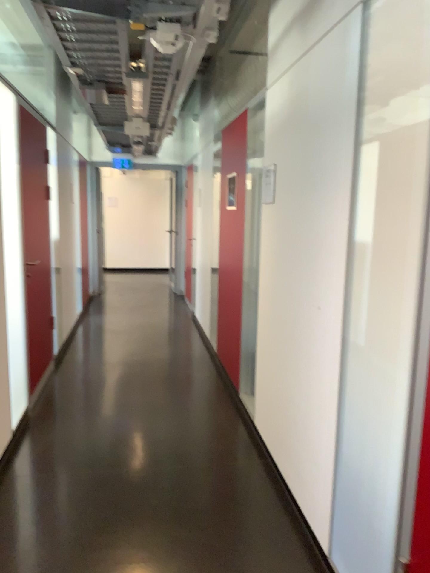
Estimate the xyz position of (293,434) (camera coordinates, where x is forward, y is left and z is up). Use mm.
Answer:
(2326, -375, -724)

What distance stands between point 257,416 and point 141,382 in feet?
4.25

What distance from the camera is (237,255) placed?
3.71 metres

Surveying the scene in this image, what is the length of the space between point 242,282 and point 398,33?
87.4 inches

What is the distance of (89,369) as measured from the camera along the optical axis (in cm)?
427

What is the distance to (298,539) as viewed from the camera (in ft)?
7.04

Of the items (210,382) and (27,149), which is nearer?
(27,149)

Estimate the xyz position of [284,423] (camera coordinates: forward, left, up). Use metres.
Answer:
(2.47, -0.35, -0.71)

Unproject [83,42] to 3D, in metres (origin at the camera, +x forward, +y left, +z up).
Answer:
(2.58, 0.72, 1.30)

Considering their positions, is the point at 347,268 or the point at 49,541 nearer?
the point at 347,268

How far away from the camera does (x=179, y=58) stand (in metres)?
2.89

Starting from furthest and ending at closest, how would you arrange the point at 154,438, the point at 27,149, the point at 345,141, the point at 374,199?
the point at 27,149, the point at 154,438, the point at 345,141, the point at 374,199

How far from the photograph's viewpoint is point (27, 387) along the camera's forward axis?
10.8 feet

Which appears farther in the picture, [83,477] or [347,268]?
[83,477]

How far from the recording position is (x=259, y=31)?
9.53 ft

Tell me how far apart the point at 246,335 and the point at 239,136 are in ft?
5.09

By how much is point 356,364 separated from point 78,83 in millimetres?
2804

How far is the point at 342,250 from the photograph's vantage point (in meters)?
1.76

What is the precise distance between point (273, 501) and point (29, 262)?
7.16 feet

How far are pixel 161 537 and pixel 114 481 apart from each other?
516 millimetres

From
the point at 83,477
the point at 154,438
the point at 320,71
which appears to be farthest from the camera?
the point at 154,438

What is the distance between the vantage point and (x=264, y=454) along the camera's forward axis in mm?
2852

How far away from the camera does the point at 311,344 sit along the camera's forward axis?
2.08 meters
